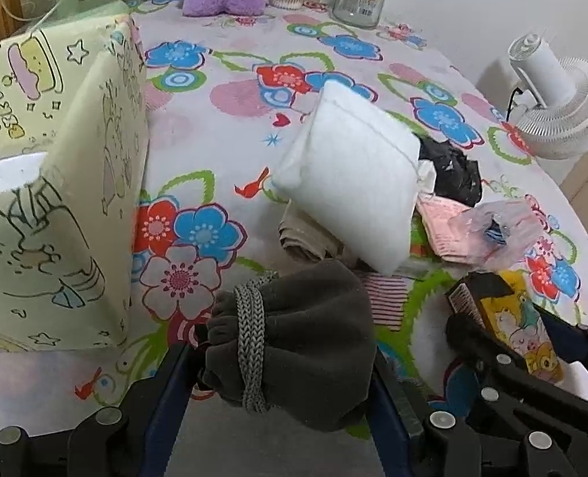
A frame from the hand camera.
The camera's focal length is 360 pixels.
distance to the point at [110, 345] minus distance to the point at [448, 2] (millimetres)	-442
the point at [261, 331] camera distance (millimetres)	98
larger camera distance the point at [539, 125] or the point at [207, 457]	point at [539, 125]
